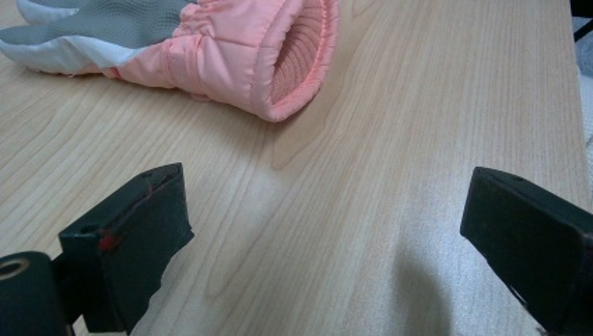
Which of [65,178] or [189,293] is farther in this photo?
[65,178]

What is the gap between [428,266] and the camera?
112 mm

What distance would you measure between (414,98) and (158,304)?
0.489 feet

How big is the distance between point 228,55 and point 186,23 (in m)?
0.034

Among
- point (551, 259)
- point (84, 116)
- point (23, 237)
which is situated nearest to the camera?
point (551, 259)

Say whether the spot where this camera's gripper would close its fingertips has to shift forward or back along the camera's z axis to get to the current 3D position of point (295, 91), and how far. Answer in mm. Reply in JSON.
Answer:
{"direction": "forward", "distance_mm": 36}

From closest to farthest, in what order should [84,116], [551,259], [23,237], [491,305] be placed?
[551,259]
[491,305]
[23,237]
[84,116]

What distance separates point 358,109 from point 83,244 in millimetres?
130

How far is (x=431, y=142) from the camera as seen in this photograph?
0.468ft

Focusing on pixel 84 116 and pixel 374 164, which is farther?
pixel 84 116

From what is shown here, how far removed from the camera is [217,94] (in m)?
0.140

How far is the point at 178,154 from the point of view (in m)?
0.146

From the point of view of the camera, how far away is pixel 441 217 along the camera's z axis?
0.400ft

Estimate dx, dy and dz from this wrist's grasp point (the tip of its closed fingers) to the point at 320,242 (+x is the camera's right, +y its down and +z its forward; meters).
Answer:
(0.000, 0.022, 0.005)

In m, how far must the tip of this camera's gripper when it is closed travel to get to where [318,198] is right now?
0.017

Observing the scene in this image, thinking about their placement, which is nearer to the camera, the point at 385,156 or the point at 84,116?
the point at 385,156

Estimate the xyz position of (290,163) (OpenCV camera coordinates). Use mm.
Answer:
(-3, -2, 140)

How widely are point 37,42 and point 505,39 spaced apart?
27.1 centimetres

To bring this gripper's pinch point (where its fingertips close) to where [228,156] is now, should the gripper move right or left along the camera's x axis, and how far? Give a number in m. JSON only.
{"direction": "left", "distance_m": 0.042}

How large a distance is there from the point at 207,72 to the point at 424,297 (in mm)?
125

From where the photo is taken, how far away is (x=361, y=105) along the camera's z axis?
15.7 centimetres

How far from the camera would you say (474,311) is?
0.337ft

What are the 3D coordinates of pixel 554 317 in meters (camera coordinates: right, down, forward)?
(0.053, 0.031, 0.063)

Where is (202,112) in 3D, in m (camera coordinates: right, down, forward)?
(-0.050, -0.030, 0.161)

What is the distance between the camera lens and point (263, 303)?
0.108 m

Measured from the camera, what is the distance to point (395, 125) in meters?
0.149

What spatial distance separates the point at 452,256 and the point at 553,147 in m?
0.076
